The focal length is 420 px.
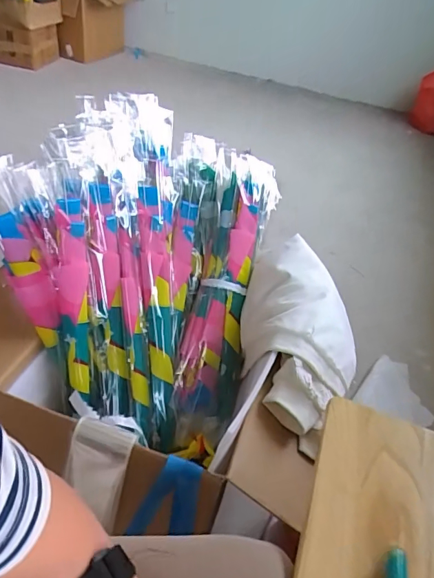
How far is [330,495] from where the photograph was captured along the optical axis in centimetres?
45.1

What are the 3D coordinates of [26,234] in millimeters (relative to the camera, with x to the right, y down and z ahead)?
(-327, -94, 728)

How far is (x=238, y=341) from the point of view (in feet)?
3.051

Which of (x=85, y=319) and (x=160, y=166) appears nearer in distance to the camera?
(x=85, y=319)

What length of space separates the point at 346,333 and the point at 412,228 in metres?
1.317

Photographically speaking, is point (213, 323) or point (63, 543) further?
point (213, 323)

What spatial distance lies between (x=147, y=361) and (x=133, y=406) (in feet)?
0.317

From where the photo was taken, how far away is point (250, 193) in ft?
3.065

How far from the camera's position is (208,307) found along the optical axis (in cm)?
91.8

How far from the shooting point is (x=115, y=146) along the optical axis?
84.4cm

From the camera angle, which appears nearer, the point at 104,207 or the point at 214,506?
the point at 214,506

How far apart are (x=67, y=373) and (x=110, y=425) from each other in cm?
17.8

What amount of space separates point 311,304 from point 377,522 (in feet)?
1.435

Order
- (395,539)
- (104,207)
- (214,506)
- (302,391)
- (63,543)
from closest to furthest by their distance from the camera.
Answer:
(63,543) → (395,539) → (214,506) → (302,391) → (104,207)

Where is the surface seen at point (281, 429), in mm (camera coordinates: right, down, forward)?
(111, 243, 731)

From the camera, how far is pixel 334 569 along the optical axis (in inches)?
15.80

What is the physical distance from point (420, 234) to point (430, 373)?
821 mm

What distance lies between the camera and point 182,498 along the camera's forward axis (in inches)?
24.33

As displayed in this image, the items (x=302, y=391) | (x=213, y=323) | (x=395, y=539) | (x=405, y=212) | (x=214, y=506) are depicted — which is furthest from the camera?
(x=405, y=212)

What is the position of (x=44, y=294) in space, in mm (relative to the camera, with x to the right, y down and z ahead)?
(-300, 9, 737)

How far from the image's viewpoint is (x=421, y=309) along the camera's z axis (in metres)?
1.455

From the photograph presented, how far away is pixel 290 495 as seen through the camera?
66.6cm

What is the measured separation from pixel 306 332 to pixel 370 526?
37.0 centimetres
